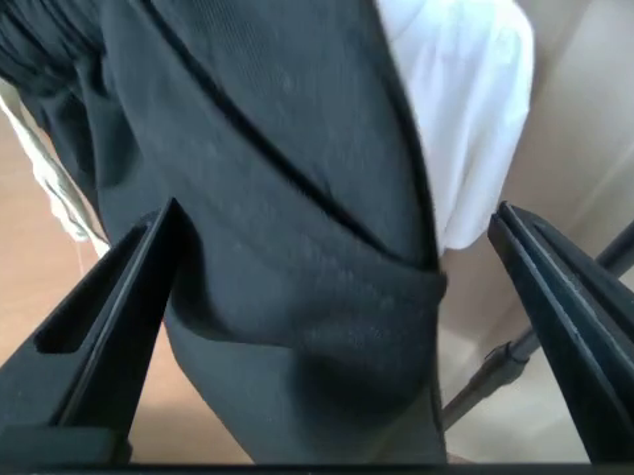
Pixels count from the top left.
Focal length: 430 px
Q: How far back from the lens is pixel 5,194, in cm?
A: 157.4 cm
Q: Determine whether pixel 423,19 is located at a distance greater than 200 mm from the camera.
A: yes
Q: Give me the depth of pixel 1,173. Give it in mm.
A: 1633 mm
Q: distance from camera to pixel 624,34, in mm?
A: 465 mm
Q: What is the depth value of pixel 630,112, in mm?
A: 476 mm
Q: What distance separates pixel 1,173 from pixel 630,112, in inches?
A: 78.0 in
